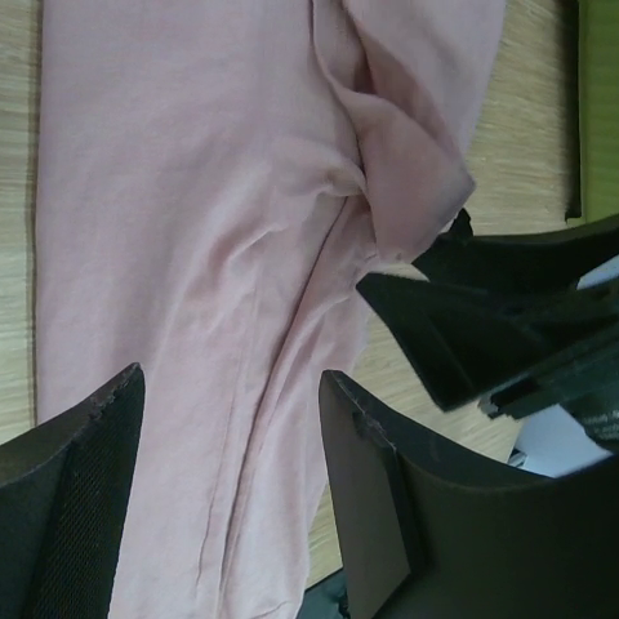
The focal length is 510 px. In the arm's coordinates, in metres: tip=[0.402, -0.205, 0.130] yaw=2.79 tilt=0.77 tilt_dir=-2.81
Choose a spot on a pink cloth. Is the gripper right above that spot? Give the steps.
Pink cloth: pixel (240, 151)
Going straight down, the gripper lands at: (89, 272)
Offset right in the picture ≈ 0.078 m
Offset up in the picture ≈ 0.048 m
Picture right, in the arm's axes = (cos(yaw), sin(yaw)) = (cos(2.79), sin(2.79)) = (-0.939, 0.344)
Picture up, in the arm's axes = (-sin(yaw), cos(yaw)) = (-0.344, -0.939)
Move = offset right * picture right + offset up * picture up = 0.078 * (-0.939, 0.344) + 0.048 * (-0.344, -0.939) = (-0.090, -0.018) m
Goal = tip + move = (0.402, -0.205) + (-0.090, -0.018) = (0.312, -0.223) m
Distance to move = sqrt((-0.090)^2 + (-0.018)^2) = 0.092 m
Lined up (within 0.02 m)? 0.092 >= 0.02, so no
